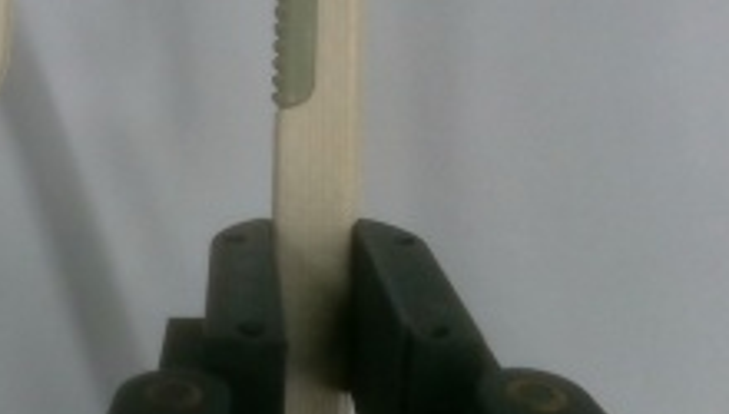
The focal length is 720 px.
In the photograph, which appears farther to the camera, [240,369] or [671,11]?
[671,11]

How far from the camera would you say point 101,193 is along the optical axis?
0.17 m

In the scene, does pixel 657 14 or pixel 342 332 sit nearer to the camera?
pixel 342 332

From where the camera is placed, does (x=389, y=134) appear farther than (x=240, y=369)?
Yes

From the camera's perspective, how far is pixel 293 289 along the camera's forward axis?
9.4 cm

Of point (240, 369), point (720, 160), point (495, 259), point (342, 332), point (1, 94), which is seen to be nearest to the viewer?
point (240, 369)

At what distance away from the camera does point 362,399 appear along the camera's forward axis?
0.09 m

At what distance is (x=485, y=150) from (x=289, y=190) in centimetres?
11.9

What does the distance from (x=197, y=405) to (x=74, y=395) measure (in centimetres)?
12.8

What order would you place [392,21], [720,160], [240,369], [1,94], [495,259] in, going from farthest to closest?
[720,160] → [495,259] → [392,21] → [1,94] → [240,369]

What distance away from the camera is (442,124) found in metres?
0.20

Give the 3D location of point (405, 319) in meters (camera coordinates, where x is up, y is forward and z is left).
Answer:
(-0.011, 0.075, -0.004)

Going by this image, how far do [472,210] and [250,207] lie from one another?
0.06 meters

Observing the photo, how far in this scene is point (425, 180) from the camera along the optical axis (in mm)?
198

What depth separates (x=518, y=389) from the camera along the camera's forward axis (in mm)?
71

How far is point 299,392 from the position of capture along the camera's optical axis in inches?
3.71

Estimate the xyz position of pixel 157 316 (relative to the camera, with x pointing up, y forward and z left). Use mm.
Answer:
(-28, 178, 53)

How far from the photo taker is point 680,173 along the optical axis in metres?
0.23

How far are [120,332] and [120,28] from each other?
0.07 metres

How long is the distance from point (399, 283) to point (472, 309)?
13.2 centimetres

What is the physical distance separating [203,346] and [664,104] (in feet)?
0.61

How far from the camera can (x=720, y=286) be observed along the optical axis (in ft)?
0.78

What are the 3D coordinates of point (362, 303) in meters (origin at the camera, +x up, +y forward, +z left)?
(-0.012, 0.089, 0.000)
